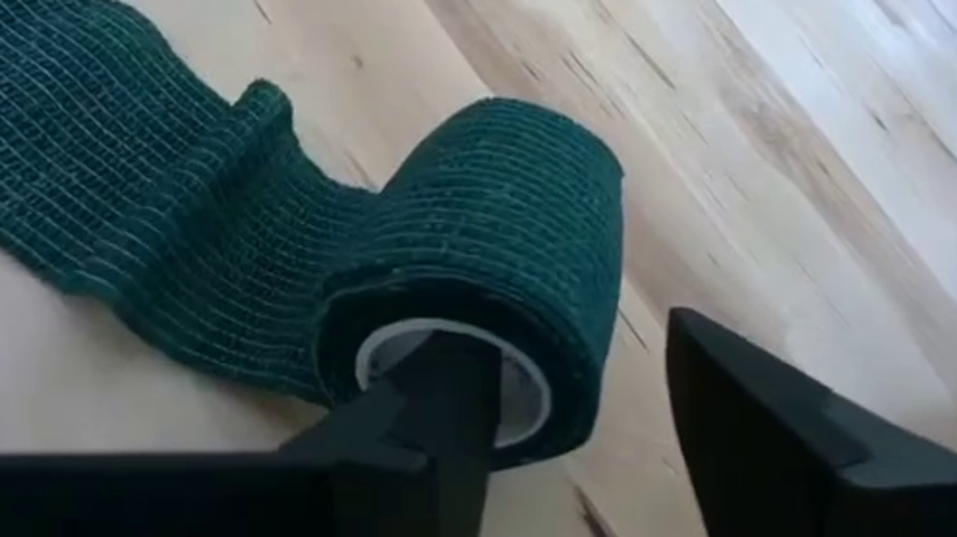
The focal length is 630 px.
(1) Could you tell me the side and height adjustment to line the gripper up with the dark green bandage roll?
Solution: Left by 83 mm / up by 21 mm.
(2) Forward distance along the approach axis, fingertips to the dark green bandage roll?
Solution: 16 mm.
